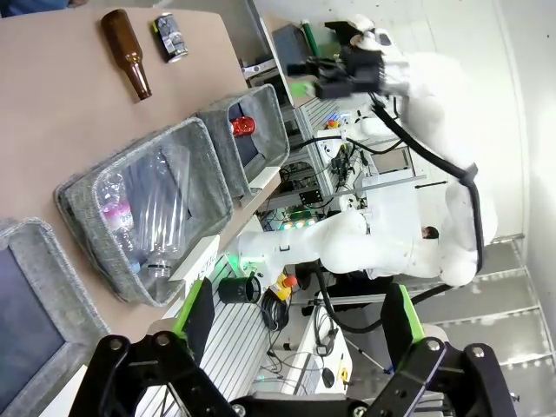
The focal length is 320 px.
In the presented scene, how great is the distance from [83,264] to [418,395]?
486 millimetres

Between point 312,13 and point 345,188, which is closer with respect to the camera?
point 345,188

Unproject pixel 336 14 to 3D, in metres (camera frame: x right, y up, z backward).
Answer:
(0.561, 1.896, -2.560)

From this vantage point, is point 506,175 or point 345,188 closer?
point 345,188

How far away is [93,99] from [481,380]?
1.972 feet

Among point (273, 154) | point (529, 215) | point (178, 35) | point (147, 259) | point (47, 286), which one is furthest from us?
point (529, 215)

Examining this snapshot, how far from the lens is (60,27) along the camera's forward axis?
15.27 inches

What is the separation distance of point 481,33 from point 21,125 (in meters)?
3.31

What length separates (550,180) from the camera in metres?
2.05

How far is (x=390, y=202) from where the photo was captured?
2.07 meters

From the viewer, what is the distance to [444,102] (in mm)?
498

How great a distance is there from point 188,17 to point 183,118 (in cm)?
32.0

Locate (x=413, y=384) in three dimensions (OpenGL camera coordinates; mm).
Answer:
(39, -50, -76)

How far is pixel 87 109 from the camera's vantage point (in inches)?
17.73

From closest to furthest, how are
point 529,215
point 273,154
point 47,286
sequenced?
point 47,286
point 273,154
point 529,215

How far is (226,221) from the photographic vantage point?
0.63 meters

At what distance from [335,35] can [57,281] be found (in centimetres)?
250.9

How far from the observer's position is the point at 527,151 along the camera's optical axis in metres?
2.46

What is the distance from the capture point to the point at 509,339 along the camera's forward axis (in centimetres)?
209.7

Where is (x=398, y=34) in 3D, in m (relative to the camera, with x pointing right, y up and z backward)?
(1.129, 1.675, -2.476)

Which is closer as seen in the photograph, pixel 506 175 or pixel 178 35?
pixel 178 35

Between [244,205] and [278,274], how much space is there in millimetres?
311

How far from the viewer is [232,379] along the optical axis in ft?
2.84
